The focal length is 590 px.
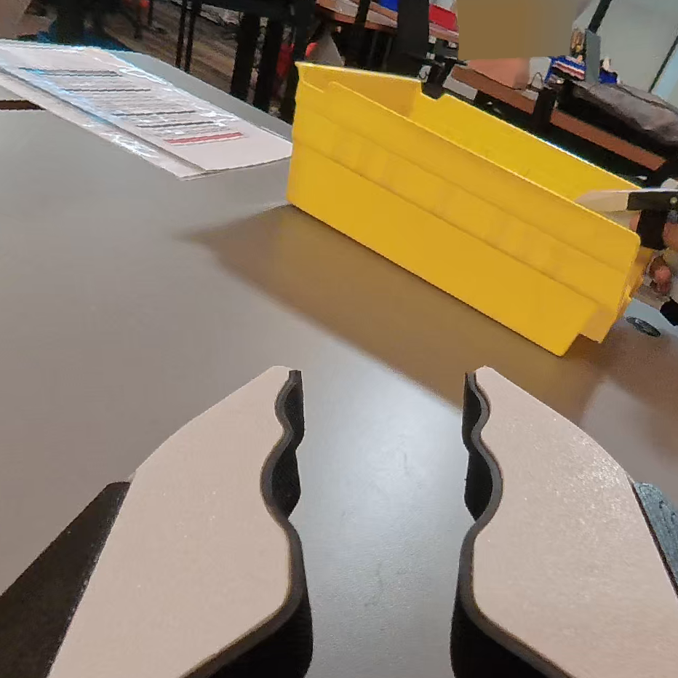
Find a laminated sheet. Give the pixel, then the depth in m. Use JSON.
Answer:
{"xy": [132, 105], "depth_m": 0.627}

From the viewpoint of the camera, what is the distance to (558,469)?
0.296 ft

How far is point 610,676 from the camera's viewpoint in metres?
0.06

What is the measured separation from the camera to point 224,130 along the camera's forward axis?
651mm

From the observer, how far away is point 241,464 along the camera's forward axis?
0.10m

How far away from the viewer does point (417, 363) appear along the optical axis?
1.196 ft

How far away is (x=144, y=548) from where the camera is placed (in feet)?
0.26

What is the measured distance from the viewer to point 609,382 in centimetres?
42.0

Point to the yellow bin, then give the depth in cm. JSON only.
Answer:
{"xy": [449, 204], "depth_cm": 43.9}
